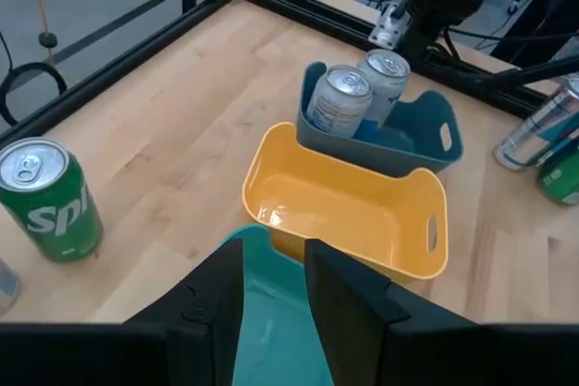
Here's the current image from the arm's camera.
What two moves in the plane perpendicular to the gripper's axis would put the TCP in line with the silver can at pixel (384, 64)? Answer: 16 cm right, 6 cm up
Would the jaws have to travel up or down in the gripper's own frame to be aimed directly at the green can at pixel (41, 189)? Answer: down
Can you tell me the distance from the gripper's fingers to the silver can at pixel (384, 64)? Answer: 40 cm
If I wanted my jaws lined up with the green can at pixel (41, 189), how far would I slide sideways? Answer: 17 cm left
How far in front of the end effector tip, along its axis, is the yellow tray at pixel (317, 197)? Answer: 33 cm
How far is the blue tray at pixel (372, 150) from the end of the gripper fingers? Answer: 34 cm
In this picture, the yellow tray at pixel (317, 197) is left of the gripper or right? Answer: right
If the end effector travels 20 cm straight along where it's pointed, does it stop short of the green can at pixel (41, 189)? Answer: no
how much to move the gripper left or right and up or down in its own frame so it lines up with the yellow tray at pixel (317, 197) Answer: 8 cm right, 10 cm down
